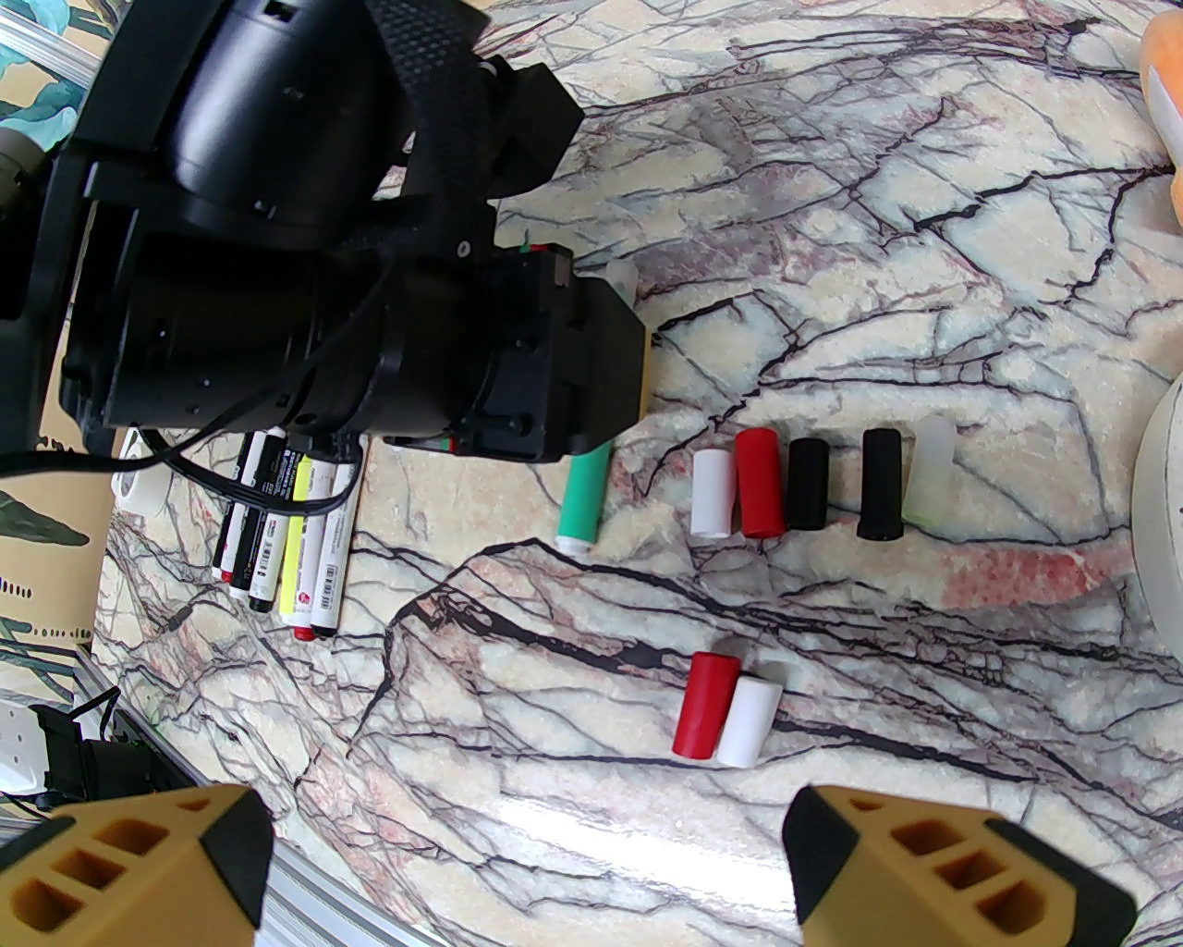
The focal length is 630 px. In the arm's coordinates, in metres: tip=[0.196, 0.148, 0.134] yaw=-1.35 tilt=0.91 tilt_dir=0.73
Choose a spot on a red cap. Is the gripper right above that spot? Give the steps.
Red cap: at (713, 679)
Spot straight below the gripper: (738, 710)
Gap right in the picture ≈ -0.009 m
Gap up in the picture ≈ 0.011 m
Picture right, in the arm's axes = (cos(yaw), sin(yaw)) = (cos(-1.35), sin(-1.35)) = (0.219, -0.976)
Picture up, in the arm's axes = (-sin(yaw), cos(yaw)) = (0.976, 0.219)
Move = gap right * picture right + gap up * picture up = -0.009 * (0.219, -0.976) + 0.011 * (0.976, 0.219) = (0.009, 0.011) m
New position = tip + move = (0.196, 0.148) + (0.009, 0.011) = (0.205, 0.159) m
Length of the move = sqrt(0.009^2 + 0.011^2) = 0.014 m
Lined up (within 0.02 m)? 0.014 < 0.02, so yes
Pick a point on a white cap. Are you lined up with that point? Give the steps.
White cap: at (758, 698)
Spot straight below the gripper: (738, 710)
Gap right in the picture ≈ 0.007 m
Gap up in the picture ≈ 0.004 m
Picture right, in the arm's axes = (cos(yaw), sin(yaw)) = (cos(-1.35), sin(-1.35)) = (0.219, -0.976)
Picture up, in the arm's axes = (-sin(yaw), cos(yaw)) = (0.976, 0.219)
Move = gap right * picture right + gap up * picture up = 0.007 * (0.219, -0.976) + 0.004 * (0.976, 0.219) = (0.005, -0.006) m
New position = tip + move = (0.196, 0.148) + (0.005, -0.006) = (0.201, 0.142) m
Length of the move = sqrt(0.005^2 + (-0.006)^2) = 0.008 m
Lined up (within 0.02 m)? 0.008 < 0.02, so yes
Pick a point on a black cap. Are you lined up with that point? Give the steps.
Black cap: at (881, 524)
Spot straight below the gripper: (738, 710)
Gap right in the picture ≈ 0.054 m
Gap up in the picture ≈ 0.058 m
Picture right, in the arm's axes = (cos(yaw), sin(yaw)) = (cos(-1.35), sin(-1.35)) = (0.219, -0.976)
Picture up, in the arm's axes = (-sin(yaw), cos(yaw)) = (0.976, 0.219)
Move = gap right * picture right + gap up * picture up = 0.054 * (0.219, -0.976) + 0.058 * (0.976, 0.219) = (0.068, -0.040) m
New position = tip + move = (0.196, 0.148) + (0.068, -0.040) = (0.264, 0.108) m
Length of the move = sqrt(0.068^2 + (-0.040)^2) = 0.079 m
Lined up (within 0.02 m)? 0.079 >= 0.02, so no
